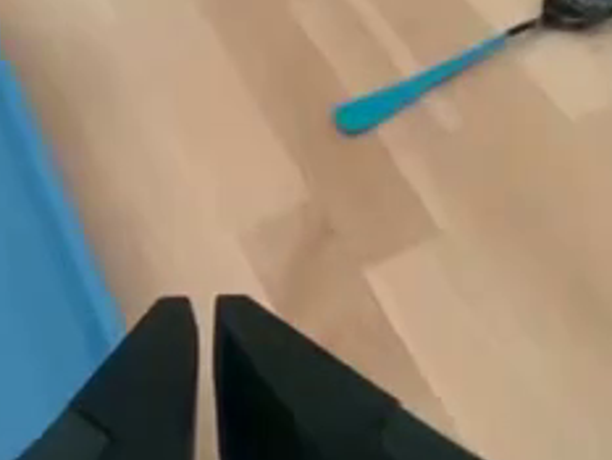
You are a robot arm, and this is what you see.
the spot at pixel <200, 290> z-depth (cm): 44
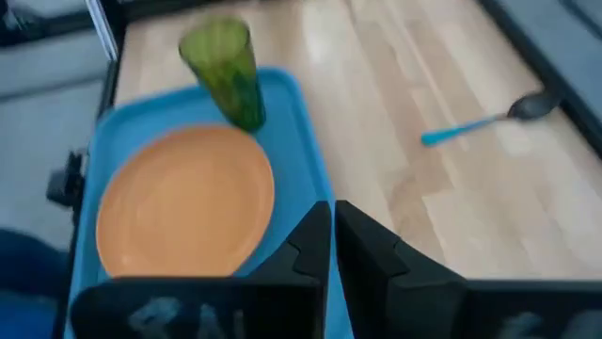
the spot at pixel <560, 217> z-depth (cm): 37
